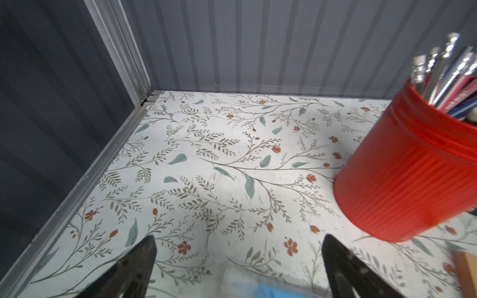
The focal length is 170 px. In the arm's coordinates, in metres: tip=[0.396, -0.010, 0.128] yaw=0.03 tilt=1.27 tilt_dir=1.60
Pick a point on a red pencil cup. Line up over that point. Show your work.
Red pencil cup: pixel (405, 184)
Going straight down, the gripper lands at: (240, 284)
Error right in the image ~ 0.152 m
Error up in the image ~ 0.053 m
Image right, in the arm's axes = (cos(yaw), sin(yaw)) = (cos(0.03), sin(0.03)) = (1.000, 0.030)
Image up, in the arm's axes = (-sin(yaw), cos(yaw)) = (-0.030, 1.000)
Move = error right * image right + error up * image up = 0.152 * (1.000, 0.030) + 0.053 * (-0.030, 1.000) = (0.150, 0.058) m
Goal = tip + move = (0.396, -0.010) + (0.150, 0.058) = (0.546, 0.048) m
Length of the move = sqrt(0.150**2 + 0.058**2) = 0.161 m
Lined up already (within 0.02 m)? 0.161 >= 0.02, so no
